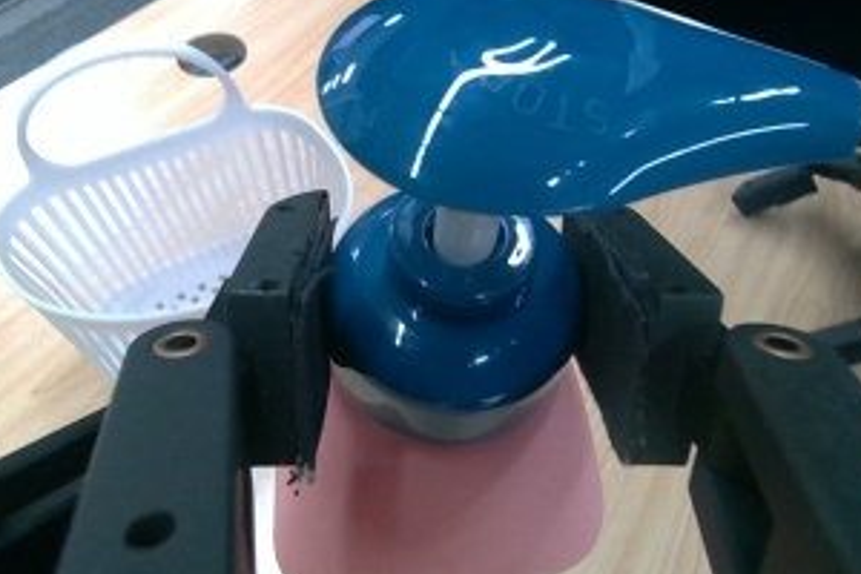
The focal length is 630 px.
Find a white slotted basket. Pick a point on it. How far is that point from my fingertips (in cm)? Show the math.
Where the fingertips would meet: at (463, 264), depth ≈ 11.2 cm
White slotted basket: at (127, 228), depth ≈ 29.3 cm
Forward = object depth - fingertip depth = 29.3 - 11.2 = 18.1 cm
Right of the fingertips ≈ -14.2 cm
Down from the fingertips ≈ -1.4 cm
Distance = √(forward² + right² + down²) = √(18.1² + (-14.2)² + (-1.4)²) = 23.0 cm
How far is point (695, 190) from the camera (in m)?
0.378
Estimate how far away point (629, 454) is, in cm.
8.1
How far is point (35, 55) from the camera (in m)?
1.442
